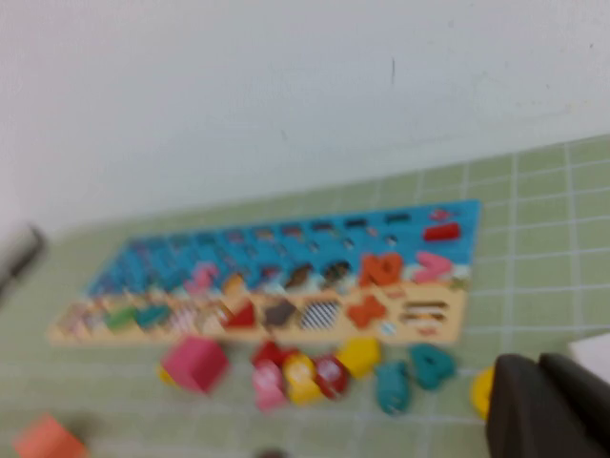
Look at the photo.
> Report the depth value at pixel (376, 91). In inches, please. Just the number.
22.4
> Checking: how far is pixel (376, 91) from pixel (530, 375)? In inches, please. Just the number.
19.6
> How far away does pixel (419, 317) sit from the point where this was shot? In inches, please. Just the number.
17.2
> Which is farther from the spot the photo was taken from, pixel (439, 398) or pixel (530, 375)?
pixel (439, 398)
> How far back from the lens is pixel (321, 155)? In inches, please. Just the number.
25.2
